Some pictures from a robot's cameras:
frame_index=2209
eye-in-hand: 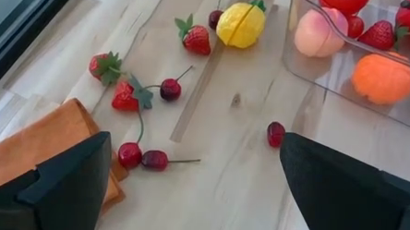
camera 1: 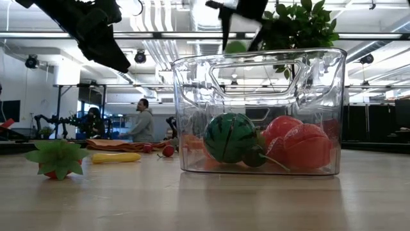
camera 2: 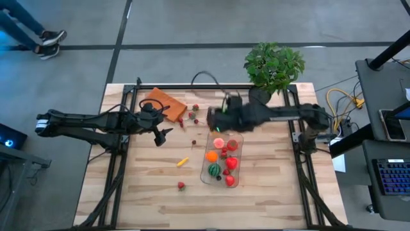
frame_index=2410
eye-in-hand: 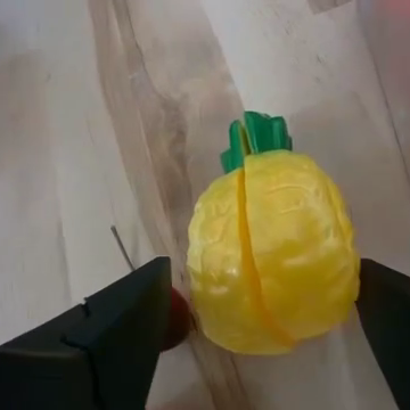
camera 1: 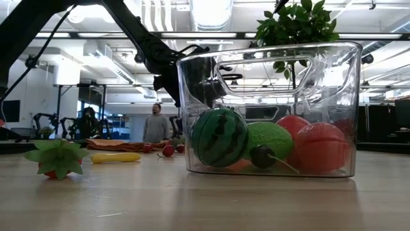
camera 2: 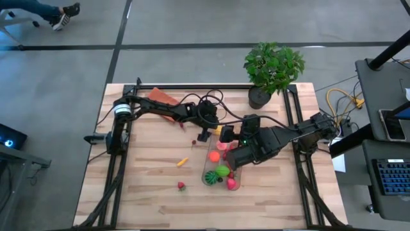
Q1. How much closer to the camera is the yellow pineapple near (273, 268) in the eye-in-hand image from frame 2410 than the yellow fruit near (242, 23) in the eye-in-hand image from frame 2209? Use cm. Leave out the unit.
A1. 24.0

